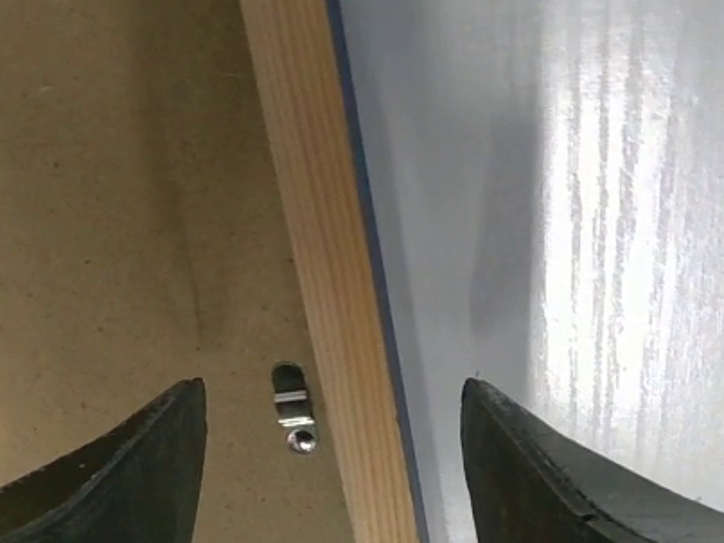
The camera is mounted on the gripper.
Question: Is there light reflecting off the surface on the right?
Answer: Yes, there is.

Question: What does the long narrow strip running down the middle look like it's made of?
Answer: It looks like it's made of wood, with visible grain.

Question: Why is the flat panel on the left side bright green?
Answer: The panel on the left is actually brown, not green.

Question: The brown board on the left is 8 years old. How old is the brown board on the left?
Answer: The brown board is 8 years old.

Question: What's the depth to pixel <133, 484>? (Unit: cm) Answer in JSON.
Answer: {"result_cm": 9.4}

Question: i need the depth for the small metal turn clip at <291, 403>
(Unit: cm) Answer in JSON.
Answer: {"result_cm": 16.4}

